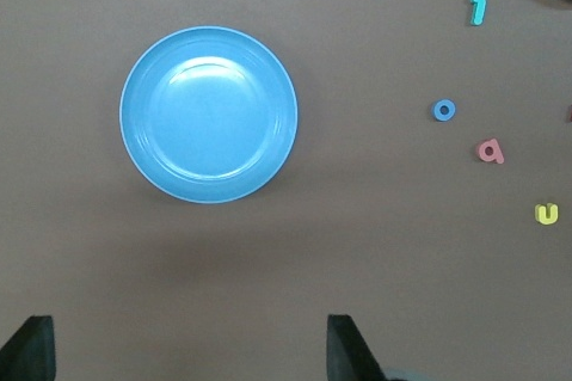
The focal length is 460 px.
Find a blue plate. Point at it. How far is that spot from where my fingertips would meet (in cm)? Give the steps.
Where the fingertips would meet: at (192, 324), depth ≈ 16.4 cm
Blue plate: at (208, 109), depth ≈ 53.2 cm
Ahead = object depth − fingertip depth = 53.2 − 16.4 = 36.8 cm
Right of the fingertips ≈ -0.4 cm
Down from the fingertips ≈ -10.9 cm
Distance = √(ahead² + right² + down²) = √(36.8² + (-0.4)² + (-10.9)²) = 38.4 cm
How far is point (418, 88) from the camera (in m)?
0.537
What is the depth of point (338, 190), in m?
0.553
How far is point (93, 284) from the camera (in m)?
0.566
